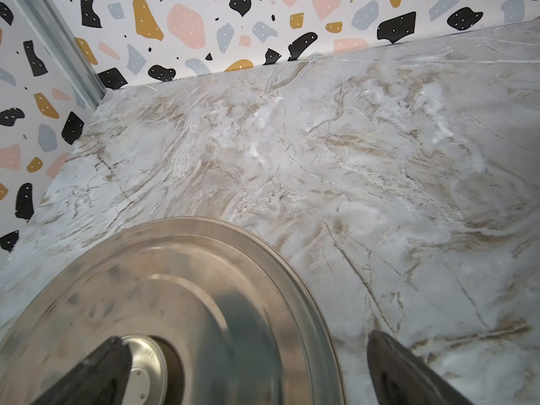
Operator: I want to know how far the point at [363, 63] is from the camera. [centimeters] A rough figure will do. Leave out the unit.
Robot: 38
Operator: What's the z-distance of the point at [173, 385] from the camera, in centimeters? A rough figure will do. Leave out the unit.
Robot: 16
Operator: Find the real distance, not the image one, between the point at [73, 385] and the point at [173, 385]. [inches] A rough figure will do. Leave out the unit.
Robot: 5
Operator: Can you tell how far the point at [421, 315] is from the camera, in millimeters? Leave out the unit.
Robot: 180
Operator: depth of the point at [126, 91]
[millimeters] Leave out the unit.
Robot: 418
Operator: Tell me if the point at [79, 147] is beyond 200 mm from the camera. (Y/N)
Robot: Y
